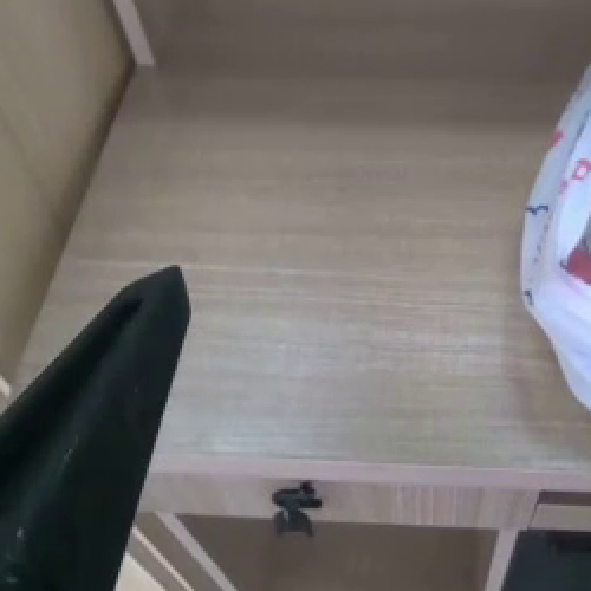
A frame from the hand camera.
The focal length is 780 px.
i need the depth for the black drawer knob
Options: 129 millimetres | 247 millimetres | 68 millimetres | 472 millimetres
472 millimetres
